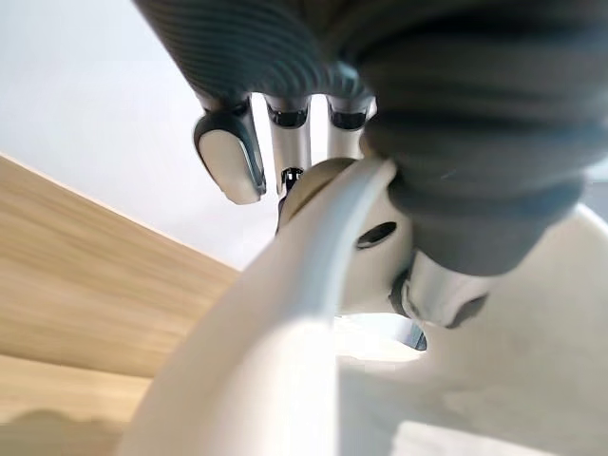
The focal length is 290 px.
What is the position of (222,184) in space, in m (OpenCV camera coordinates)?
(-0.029, -0.017, 0.094)

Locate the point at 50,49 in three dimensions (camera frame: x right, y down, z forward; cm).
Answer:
(-10.1, -7.2, 11.0)

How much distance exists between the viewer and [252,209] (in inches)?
7.12

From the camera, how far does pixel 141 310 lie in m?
0.103

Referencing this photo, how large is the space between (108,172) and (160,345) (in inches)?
3.13

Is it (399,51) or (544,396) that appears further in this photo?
(544,396)

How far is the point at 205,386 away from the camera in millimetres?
45

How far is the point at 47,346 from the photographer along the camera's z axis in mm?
87

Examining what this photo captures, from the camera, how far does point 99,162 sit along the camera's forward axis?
0.125 meters

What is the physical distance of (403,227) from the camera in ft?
0.234

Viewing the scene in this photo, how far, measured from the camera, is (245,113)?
0.265ft

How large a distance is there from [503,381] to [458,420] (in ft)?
0.095

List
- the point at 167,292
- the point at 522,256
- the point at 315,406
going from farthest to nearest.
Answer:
1. the point at 167,292
2. the point at 522,256
3. the point at 315,406

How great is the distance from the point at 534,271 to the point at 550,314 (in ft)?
0.056

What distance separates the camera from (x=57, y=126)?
11.5 cm

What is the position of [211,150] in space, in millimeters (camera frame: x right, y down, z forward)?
(-29, -25, 83)

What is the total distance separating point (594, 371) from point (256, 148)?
0.139m

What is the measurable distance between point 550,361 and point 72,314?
14.9cm

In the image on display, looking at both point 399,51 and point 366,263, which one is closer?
point 399,51

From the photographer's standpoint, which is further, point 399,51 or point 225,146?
point 225,146

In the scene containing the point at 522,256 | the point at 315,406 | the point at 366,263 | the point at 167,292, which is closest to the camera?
the point at 315,406

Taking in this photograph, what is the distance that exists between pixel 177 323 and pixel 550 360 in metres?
0.129

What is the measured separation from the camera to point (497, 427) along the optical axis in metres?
0.098
